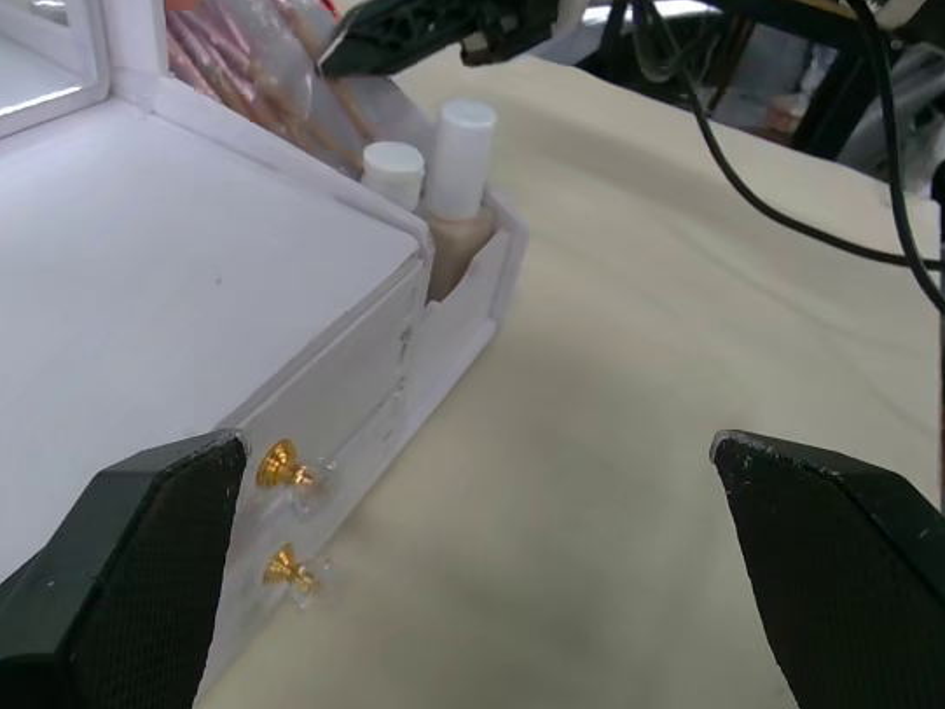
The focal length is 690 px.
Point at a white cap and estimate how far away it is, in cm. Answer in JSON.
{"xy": [465, 126], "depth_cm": 27.0}
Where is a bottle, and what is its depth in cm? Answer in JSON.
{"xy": [462, 226], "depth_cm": 29.7}
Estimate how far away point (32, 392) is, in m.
0.15
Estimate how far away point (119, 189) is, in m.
0.21
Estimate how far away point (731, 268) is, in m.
0.44
